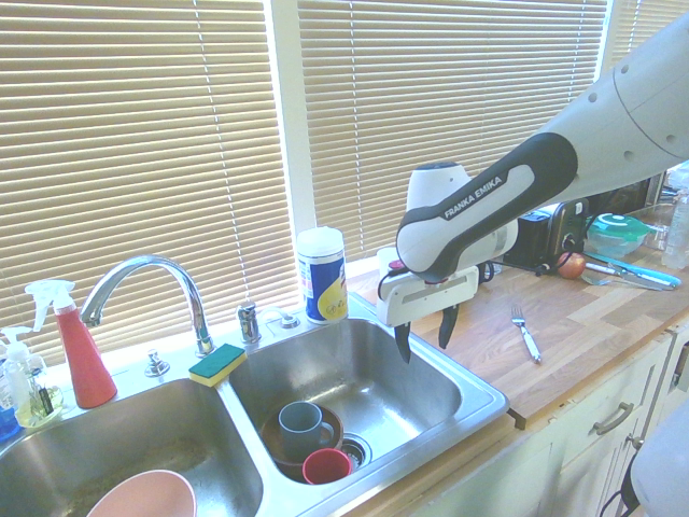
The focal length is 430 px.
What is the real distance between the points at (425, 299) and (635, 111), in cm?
41.6
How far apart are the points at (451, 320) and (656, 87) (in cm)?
50.1
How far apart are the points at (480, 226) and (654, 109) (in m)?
0.18
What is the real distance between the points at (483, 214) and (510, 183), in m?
0.04
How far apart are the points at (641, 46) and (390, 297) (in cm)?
43.4
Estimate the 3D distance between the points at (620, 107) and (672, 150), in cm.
6.1
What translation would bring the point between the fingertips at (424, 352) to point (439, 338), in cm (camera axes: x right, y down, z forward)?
3.2, -2.3, 1.8
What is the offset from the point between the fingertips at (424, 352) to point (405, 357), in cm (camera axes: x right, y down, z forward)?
-4.0, 0.1, -3.1
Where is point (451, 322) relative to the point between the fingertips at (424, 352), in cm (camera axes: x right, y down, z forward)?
4.7, -5.7, -0.9
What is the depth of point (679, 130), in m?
0.36
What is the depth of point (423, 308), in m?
0.72
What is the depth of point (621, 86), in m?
0.38
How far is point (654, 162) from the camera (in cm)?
38.8
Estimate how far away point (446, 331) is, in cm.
78.8
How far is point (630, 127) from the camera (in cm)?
37.6
